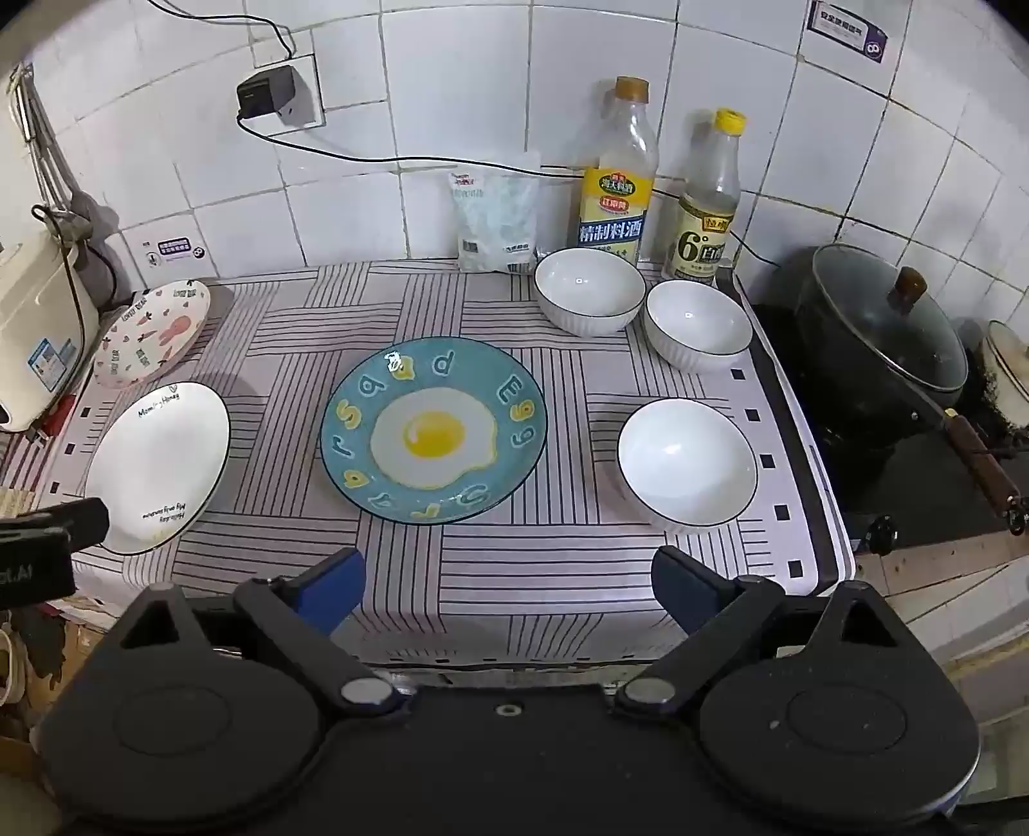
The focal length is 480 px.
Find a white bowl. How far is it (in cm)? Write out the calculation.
Position in the image: (587, 291)
Endpoints: (536, 292), (645, 292)
Size in the image = 645 - 536 = 109 px
True size ≈ 11.9 cm
Distance = focal length · true size / size in the image = 480 · 11.9 / 109 = 52.4 cm
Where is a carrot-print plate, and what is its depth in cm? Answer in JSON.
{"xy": [162, 323], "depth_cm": 53.5}
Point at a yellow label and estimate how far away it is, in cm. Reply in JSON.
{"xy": [616, 199], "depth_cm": 45.2}
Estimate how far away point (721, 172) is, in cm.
41.4
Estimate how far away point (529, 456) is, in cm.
39.9
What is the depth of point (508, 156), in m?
0.47
